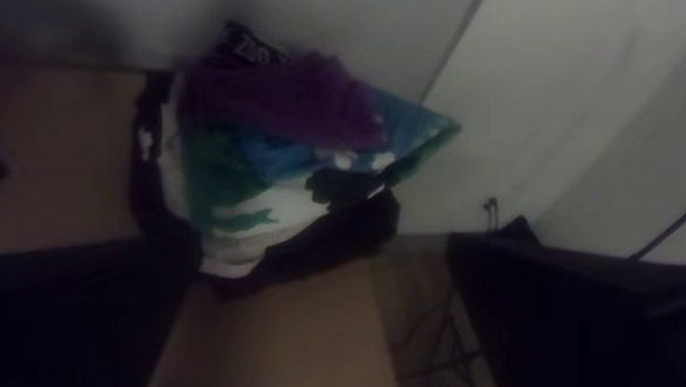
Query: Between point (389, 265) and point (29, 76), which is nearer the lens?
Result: point (29, 76)
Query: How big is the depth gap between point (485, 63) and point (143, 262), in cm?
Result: roughly 83.4cm
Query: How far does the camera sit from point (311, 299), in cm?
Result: roughly 48.5cm
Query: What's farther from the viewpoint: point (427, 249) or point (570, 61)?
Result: point (427, 249)
